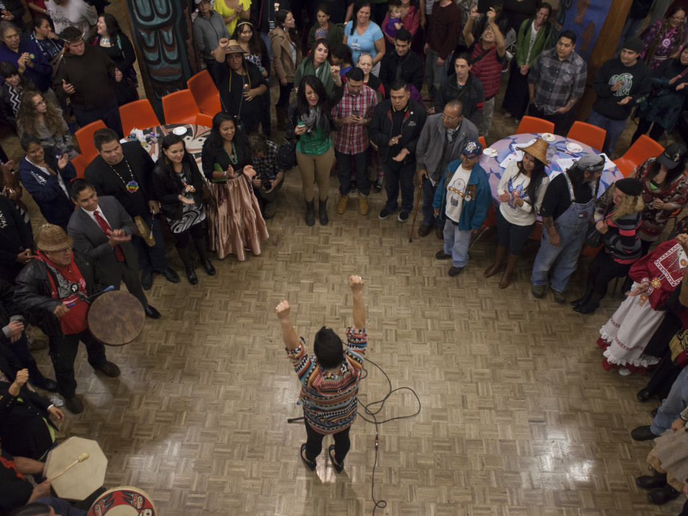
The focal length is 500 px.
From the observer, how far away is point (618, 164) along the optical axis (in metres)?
5.93

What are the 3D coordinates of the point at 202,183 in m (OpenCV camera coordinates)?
(-1.39, -0.73, 4.93)

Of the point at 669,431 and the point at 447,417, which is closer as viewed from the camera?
the point at 669,431

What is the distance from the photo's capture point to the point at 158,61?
6540 millimetres

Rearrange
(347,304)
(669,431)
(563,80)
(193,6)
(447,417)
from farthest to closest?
(193,6)
(563,80)
(347,304)
(447,417)
(669,431)

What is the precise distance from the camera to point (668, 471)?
367 cm

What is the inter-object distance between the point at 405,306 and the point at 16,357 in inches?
137

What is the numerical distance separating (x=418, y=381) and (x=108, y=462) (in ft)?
8.75

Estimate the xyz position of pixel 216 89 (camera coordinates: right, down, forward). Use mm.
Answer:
(-1736, -2295, 6880)

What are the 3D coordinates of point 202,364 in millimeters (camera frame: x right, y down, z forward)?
(-1322, 994, 4689)

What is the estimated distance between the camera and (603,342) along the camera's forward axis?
4789 millimetres

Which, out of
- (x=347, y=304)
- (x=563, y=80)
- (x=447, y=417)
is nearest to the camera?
(x=447, y=417)

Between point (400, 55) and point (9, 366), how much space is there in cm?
541

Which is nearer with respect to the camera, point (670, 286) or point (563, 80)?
point (670, 286)

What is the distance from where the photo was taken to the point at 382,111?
18.0 feet

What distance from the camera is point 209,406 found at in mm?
4374

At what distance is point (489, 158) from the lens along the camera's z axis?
5553 mm

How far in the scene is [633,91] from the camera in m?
6.04

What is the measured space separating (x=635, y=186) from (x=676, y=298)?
98cm

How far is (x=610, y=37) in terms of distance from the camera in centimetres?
681

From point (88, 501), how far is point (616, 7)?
789 cm

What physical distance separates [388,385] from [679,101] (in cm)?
506

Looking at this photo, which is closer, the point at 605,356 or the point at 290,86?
the point at 605,356
